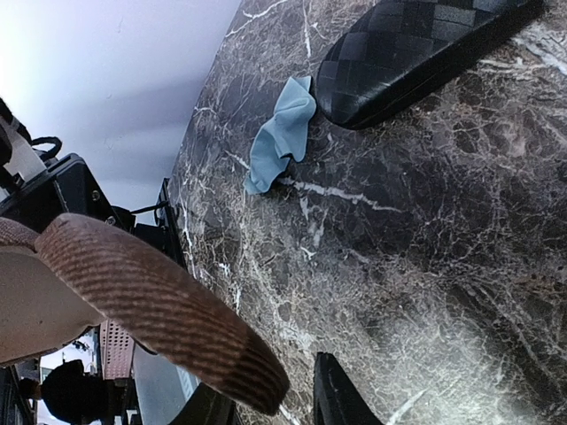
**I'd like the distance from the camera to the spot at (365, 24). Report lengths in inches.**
Somewhere near 5.8 inches.

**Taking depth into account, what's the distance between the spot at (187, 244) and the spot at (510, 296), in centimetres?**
That's roughly 42.3 centimetres.

